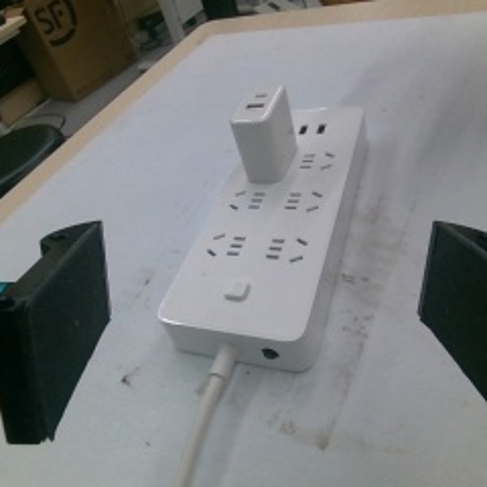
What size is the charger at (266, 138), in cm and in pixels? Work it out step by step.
Physical span: about 5.8 cm
Edge pixels: (255, 96), (278, 180)
Span in the image = sqrt((278 - 255)^2 + (180 - 96)^2) = 87 px
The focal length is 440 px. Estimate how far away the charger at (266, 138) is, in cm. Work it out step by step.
Distance from the camera = focal length * physical span / span in the image = 440 * 5.8 / 87 = 29.3 cm
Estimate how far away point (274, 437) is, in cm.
21.3
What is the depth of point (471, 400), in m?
0.199
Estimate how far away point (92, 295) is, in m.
0.095
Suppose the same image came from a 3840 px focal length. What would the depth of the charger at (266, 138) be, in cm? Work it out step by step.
Distance from the camera = focal length * physical span / span in the image = 3840 * 5.8 / 87 = 256.0 cm
